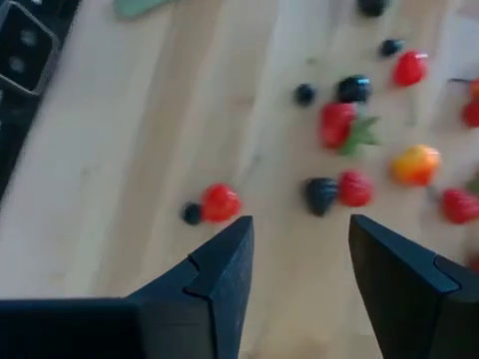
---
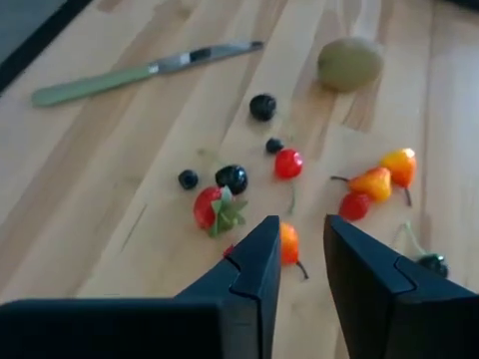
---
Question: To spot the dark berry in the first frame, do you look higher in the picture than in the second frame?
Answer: no

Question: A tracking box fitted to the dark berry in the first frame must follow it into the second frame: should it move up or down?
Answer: up

